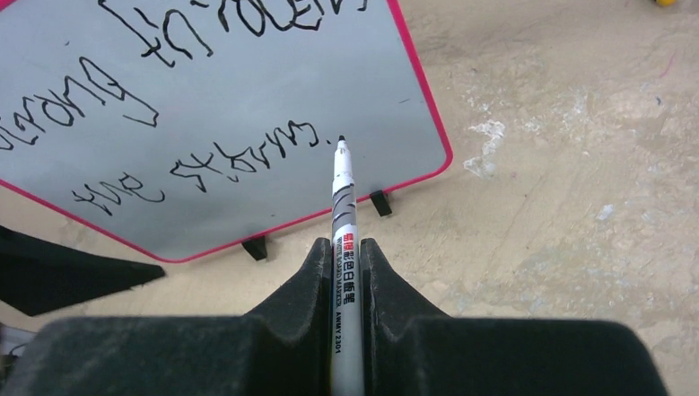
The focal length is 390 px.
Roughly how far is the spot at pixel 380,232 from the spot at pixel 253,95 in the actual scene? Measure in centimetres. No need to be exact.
19 cm
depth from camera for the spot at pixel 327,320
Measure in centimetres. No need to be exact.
10 cm
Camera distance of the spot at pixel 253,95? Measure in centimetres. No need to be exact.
28 cm
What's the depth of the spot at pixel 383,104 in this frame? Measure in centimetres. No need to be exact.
30 cm
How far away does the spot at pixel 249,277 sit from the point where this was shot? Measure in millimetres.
445 mm
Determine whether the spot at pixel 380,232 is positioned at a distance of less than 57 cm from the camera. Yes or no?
yes
